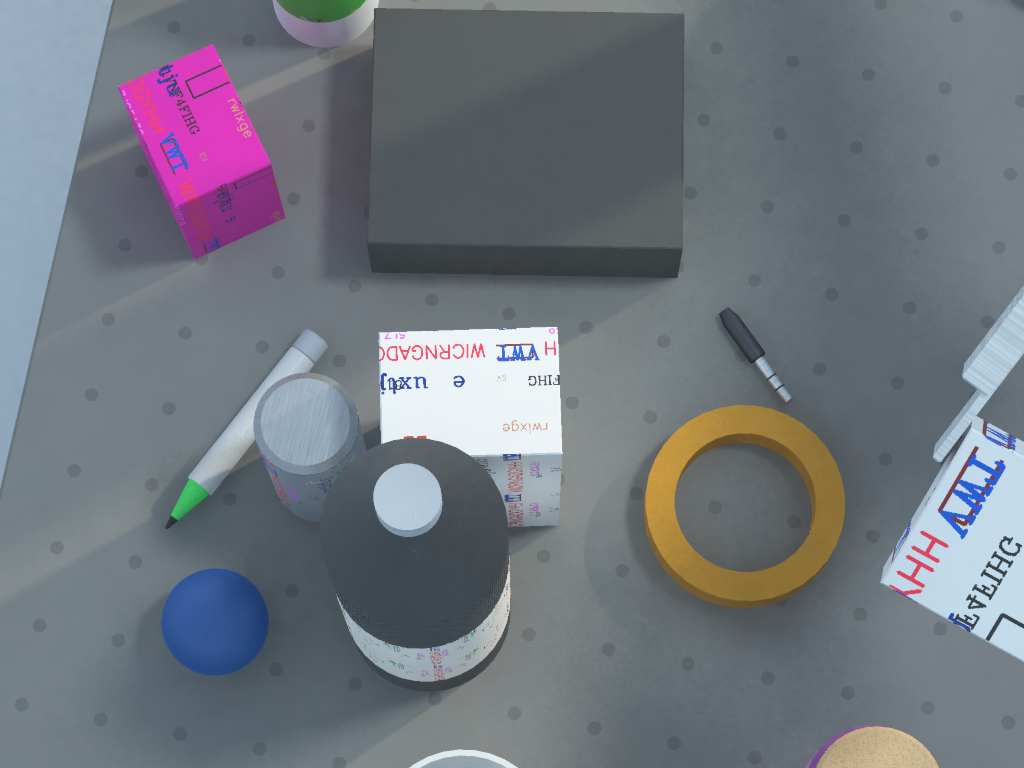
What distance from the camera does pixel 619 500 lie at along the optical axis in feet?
5.393

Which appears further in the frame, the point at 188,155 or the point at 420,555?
the point at 188,155

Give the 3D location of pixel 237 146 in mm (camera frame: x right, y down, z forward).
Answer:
(-144, -125, 1588)

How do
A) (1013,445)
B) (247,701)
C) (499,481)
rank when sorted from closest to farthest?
(1013,445) → (499,481) → (247,701)

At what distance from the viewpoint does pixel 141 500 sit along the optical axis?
164.5 cm

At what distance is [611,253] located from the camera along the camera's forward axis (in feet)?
5.337

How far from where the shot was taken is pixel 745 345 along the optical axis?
5.426 ft

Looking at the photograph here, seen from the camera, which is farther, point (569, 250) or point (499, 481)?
point (569, 250)

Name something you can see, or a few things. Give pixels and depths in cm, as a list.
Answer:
- ball (215,622): 157.2 cm
- bottle (419,562): 136.0 cm

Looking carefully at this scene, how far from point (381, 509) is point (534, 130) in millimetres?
367

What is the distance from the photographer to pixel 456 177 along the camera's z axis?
1625mm

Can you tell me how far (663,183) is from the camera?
162.4cm

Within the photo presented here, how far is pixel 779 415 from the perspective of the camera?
1.630m

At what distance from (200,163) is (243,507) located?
0.193m

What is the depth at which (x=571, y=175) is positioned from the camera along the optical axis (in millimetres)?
1625

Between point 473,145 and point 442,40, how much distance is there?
0.205ft

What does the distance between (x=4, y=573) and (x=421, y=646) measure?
0.290 metres

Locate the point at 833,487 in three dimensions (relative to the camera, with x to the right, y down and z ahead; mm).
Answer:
(173, 56, 1620)
